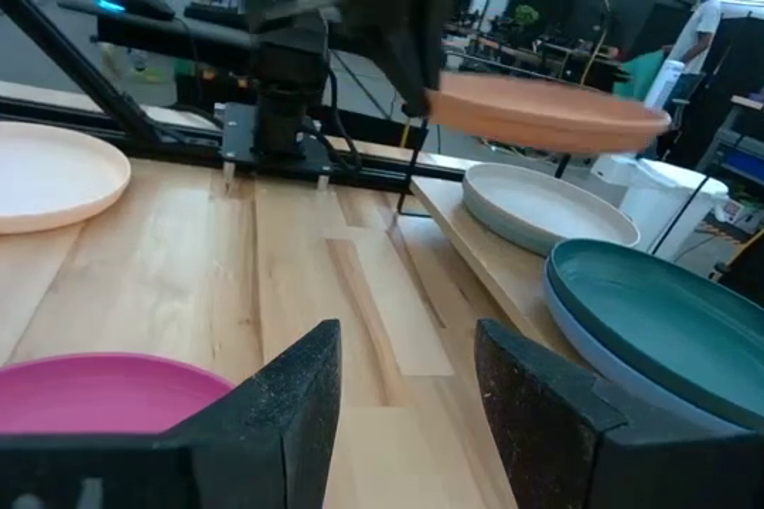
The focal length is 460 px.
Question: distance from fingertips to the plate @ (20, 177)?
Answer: 42.5 cm

